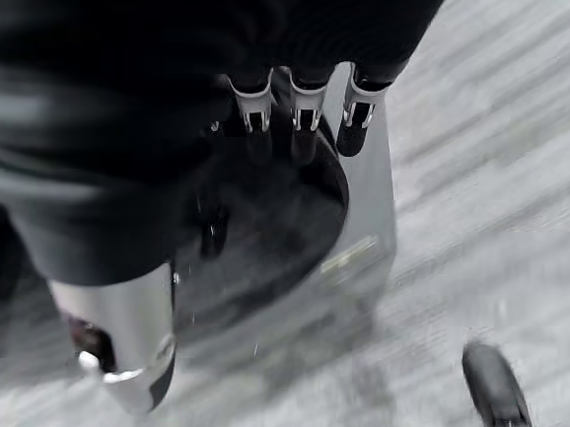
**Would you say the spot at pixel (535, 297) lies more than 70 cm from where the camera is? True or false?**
False

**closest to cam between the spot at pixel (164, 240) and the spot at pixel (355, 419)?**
the spot at pixel (164, 240)

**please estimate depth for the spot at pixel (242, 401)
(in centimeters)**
It's about 61.8 cm away.

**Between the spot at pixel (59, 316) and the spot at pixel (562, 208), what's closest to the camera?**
The spot at pixel (59, 316) is nearer the lens.

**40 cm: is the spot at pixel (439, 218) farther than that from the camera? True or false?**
True

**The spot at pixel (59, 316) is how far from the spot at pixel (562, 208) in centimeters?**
About 76.6 cm.

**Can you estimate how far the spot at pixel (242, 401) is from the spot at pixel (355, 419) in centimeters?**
About 22.7 cm, straight-line.

